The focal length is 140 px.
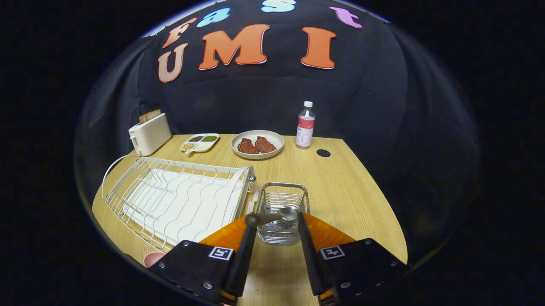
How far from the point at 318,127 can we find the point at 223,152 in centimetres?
44.4

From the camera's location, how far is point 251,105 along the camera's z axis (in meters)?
0.59

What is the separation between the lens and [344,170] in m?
0.40

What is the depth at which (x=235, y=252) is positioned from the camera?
0.224 ft

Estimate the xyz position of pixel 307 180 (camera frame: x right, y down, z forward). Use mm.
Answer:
(83, 68, 359)

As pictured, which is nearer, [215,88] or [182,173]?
[182,173]

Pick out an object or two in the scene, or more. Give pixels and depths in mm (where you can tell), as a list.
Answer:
- wooden table (349, 191): 318 mm
- white toaster (150, 133)
- basket (279, 234)
- dish rack (179, 199): 255 mm
- capped bottle (305, 126): 463 mm

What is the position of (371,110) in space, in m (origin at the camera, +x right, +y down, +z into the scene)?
(0.469, -0.275, 0.534)

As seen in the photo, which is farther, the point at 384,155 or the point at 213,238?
the point at 384,155

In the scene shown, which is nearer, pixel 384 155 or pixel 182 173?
pixel 182 173

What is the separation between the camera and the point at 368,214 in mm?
245

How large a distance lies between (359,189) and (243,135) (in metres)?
0.48

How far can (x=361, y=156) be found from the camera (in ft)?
2.27

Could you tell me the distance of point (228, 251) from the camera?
63 millimetres

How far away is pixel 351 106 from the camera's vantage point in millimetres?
542

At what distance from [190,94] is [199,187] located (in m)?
0.59

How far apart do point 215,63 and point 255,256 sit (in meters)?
0.78

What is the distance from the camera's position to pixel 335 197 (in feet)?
0.99
